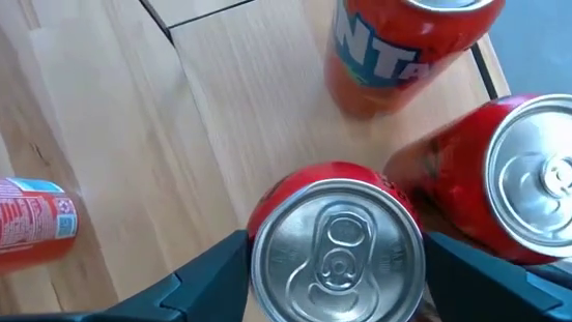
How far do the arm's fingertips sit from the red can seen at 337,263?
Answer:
0.9 centimetres.
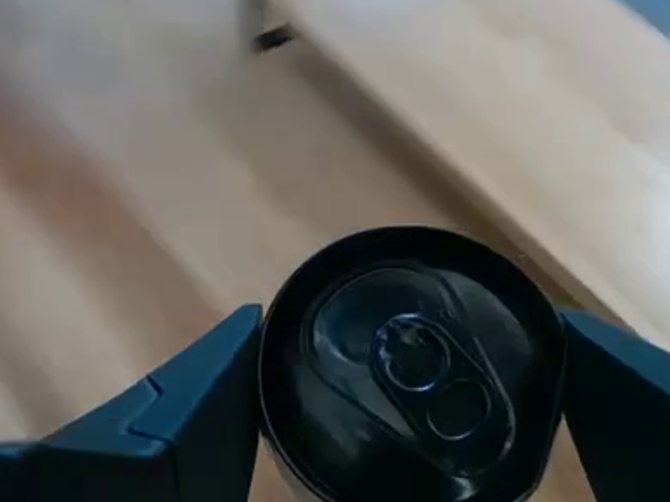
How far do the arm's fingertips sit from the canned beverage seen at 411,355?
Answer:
1.5 centimetres.
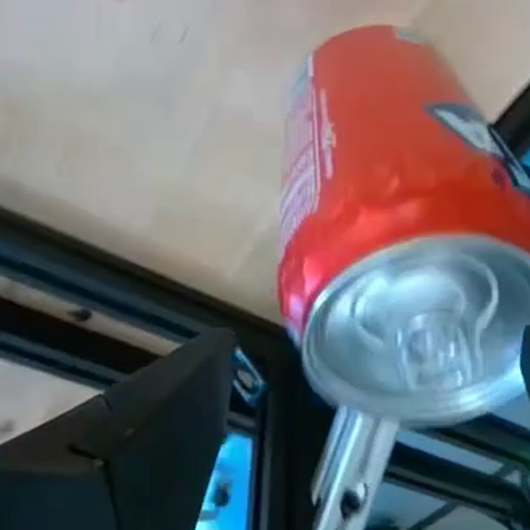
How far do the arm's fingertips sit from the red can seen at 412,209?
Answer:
3.1 centimetres.
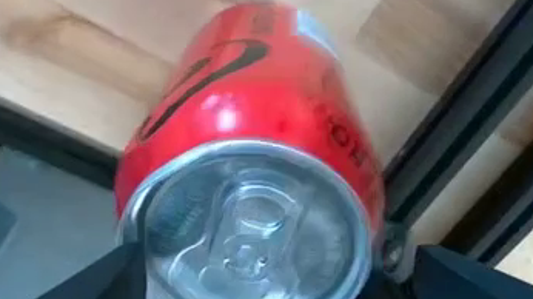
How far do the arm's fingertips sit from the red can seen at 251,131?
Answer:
3.1 centimetres.
